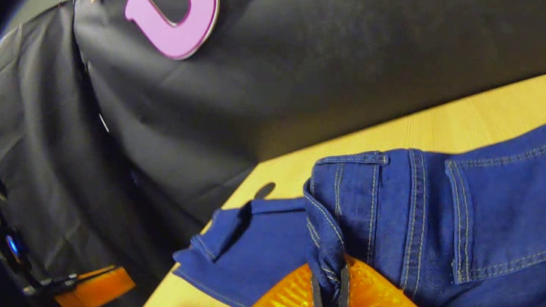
(1) Check whether the distance from the camera to the surface at <244, 149> is below 400 mm. Write 1 for yes and 0 for no.
Solution: 0
(2) Tell me the distance from the viewpoint to the surface at <304, 70>.
Solution: 396 mm
(3) From the camera, how far is the surface at <321, 45>?
Solution: 351 mm
(4) distance camera the surface at <231, 114>
Solution: 534 mm
(5) How far does the camera sit from the surface at <290, 91>?
Solution: 437 mm
(6) What distance separates the surface at <289, 140> from the camera?
Solution: 521 mm
(7) Based on this photo, what's the distance between the surface at <377, 65> and the surface at <289, 140>?
Solution: 260 mm
